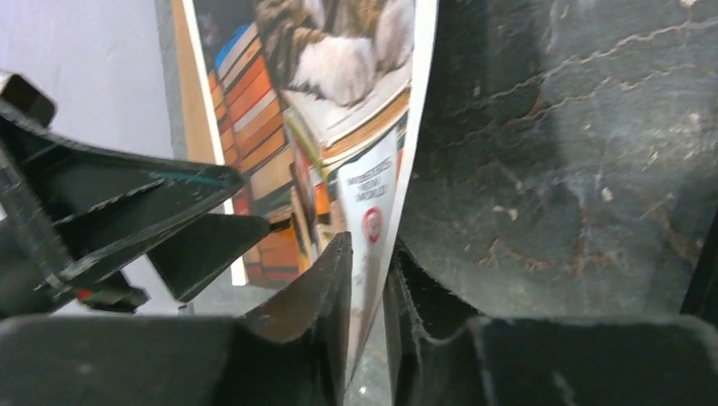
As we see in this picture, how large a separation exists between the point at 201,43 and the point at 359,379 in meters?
0.283

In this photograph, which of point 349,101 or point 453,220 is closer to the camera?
point 453,220

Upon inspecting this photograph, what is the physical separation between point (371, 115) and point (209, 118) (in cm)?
23.7

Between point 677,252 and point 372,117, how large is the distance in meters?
0.111

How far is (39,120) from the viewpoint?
0.884 ft

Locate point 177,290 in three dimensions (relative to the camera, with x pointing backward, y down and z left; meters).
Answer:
(-0.282, 0.057, 0.118)

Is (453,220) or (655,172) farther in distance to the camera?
(453,220)

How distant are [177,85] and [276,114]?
22.0 cm

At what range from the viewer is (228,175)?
0.691 feet

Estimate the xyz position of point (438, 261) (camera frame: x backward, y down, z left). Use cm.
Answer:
(-17.1, 2.3, -3.2)

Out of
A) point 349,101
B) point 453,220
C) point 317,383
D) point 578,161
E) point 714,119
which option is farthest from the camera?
point 349,101

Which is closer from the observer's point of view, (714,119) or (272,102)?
(714,119)

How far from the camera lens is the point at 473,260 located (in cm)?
15.6

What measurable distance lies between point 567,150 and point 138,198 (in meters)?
0.182

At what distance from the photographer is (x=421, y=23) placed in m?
0.146

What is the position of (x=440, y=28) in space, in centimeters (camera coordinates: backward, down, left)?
(-14.9, -6.2, -2.9)

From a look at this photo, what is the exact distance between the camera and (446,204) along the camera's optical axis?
0.533 ft

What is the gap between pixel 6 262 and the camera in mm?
210

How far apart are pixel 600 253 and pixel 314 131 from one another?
15.0cm

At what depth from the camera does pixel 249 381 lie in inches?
1.56

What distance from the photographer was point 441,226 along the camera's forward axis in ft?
0.545

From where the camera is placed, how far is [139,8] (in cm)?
51.1

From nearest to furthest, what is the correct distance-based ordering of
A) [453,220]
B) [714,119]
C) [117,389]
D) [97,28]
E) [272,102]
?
[117,389] < [714,119] < [453,220] < [272,102] < [97,28]
